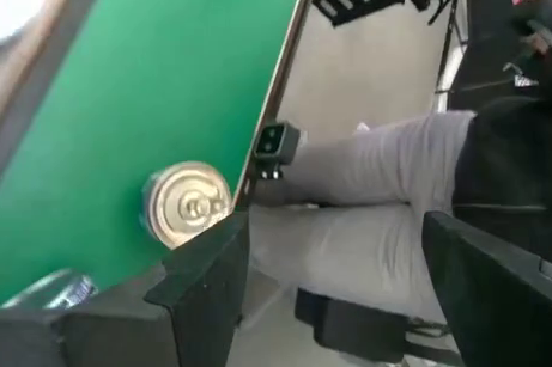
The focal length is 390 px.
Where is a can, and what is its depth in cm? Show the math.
Pixel: (186, 191)
Opposite edges: (144, 224), (221, 176)
Span in the image = √((221 − 144)² + (224 − 176)²) = 91 px
True span ≈ 8.3 cm
Distance from the camera = focal length × true span ÷ span in the image = 390 × 8.3 ÷ 91 = 35.6 cm
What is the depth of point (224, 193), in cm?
38.8
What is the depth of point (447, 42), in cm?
262.5
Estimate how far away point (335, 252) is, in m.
0.72
